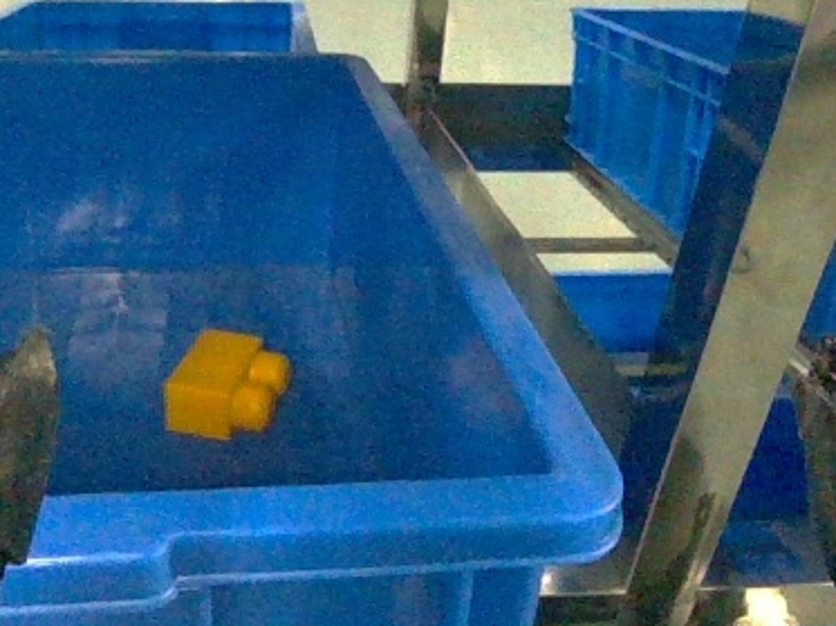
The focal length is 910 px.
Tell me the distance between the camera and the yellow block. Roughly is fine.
51 centimetres.
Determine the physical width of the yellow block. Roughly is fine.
7 centimetres.
